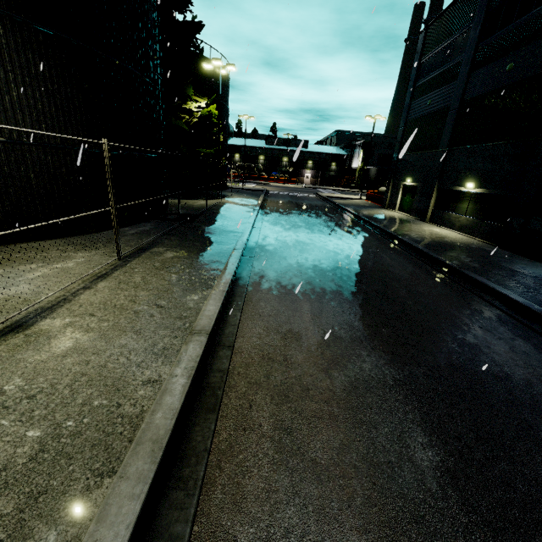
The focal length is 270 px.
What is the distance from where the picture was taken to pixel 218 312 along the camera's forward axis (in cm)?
525

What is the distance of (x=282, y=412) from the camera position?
11.5 feet

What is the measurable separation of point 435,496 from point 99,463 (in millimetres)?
3502

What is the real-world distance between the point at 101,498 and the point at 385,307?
6102 millimetres

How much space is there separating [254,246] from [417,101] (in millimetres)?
23512

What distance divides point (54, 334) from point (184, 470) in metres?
3.45

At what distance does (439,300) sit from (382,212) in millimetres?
19984

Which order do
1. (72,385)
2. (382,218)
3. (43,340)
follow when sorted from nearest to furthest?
(72,385)
(43,340)
(382,218)

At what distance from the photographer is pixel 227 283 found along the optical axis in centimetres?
648

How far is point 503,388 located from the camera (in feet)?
14.0

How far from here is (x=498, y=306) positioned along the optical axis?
707 centimetres

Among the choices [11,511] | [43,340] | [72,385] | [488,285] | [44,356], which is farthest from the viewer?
[488,285]

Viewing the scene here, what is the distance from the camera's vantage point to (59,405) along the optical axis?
347cm

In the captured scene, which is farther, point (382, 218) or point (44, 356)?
point (382, 218)

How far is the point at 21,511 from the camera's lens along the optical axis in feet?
8.15

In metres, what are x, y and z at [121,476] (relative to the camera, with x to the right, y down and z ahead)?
(-1.31, 1.81, 2.38)

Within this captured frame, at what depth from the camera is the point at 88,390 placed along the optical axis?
3.74 metres

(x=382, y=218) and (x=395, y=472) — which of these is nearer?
(x=395, y=472)

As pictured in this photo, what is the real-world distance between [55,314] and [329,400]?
16.6 feet

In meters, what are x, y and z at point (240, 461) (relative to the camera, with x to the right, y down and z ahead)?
(-0.32, 2.02, 2.88)

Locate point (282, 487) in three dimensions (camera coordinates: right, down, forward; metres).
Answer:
(0.11, 2.13, 2.67)

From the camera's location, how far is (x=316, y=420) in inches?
135

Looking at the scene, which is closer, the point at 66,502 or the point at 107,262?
the point at 66,502
